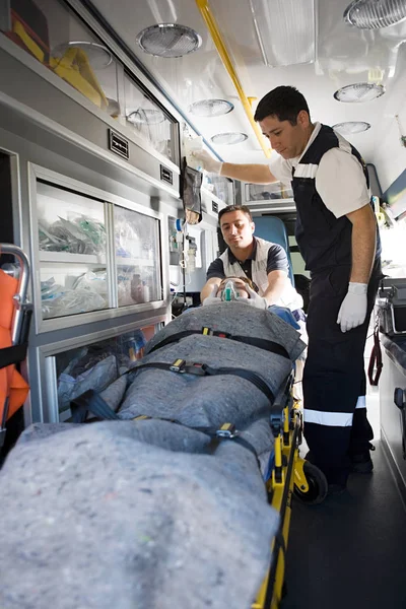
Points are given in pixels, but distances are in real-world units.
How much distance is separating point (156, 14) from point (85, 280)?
149cm

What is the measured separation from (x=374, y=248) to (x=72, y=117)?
1525 millimetres

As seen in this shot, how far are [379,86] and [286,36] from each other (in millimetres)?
1205

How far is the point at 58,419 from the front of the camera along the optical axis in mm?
2213

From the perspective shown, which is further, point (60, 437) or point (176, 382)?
point (176, 382)

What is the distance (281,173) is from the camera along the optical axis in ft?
10.5

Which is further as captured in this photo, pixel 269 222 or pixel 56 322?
pixel 269 222

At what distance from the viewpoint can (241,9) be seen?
8.66 feet

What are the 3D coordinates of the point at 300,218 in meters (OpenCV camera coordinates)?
(0.54, -0.47, 2.69)

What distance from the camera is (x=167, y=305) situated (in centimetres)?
378

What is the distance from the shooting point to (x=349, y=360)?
2.51 metres

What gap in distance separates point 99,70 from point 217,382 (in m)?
1.98

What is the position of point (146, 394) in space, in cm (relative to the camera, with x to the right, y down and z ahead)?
(-18, 28, 153)

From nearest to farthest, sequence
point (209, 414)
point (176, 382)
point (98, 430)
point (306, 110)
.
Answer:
point (98, 430), point (209, 414), point (176, 382), point (306, 110)

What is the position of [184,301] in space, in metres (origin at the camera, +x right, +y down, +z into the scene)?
(-0.15, -0.02, 3.97)

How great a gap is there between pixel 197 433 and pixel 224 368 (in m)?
0.55

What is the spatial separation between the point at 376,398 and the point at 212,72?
329cm

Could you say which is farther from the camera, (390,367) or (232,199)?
(232,199)

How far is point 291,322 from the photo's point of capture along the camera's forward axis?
282cm

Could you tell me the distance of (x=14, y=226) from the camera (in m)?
1.94

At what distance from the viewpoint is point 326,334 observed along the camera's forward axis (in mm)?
2547

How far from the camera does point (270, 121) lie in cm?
266

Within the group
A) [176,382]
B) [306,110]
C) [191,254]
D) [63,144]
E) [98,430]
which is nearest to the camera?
[98,430]
